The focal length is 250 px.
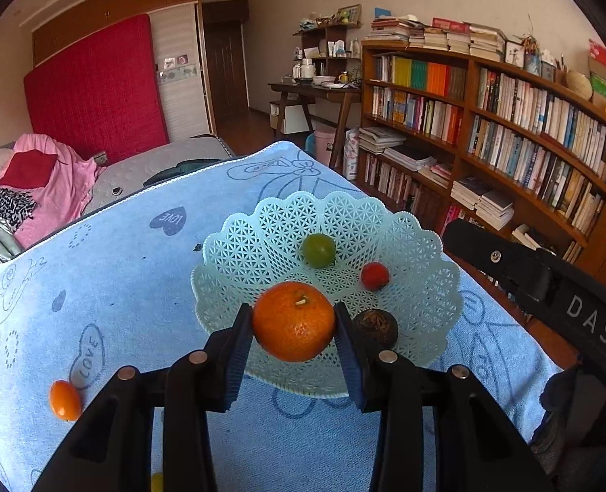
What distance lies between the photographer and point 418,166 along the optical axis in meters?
1.344

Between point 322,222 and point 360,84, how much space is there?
1.802m

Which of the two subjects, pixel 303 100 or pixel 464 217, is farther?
pixel 303 100

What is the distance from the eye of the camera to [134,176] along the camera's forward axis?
4.404 feet

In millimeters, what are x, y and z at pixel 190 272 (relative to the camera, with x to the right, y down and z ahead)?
(-127, 30, 259)

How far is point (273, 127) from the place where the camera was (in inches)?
111.77

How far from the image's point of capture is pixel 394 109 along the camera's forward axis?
53.58 inches

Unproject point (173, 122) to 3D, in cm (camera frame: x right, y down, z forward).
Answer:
(-161.6, -156.4, 253.7)

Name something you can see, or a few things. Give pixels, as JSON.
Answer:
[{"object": "kumquat", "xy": [65, 400]}]

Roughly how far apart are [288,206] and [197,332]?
0.161 meters

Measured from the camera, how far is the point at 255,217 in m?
0.252

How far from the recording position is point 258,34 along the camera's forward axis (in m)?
3.031

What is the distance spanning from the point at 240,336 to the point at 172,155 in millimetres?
1865

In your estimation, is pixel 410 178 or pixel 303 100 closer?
pixel 410 178

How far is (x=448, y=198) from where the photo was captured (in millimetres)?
1175

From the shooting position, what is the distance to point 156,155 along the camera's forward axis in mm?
1624

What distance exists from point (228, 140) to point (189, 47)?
1.458 metres

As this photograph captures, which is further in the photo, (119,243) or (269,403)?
(119,243)
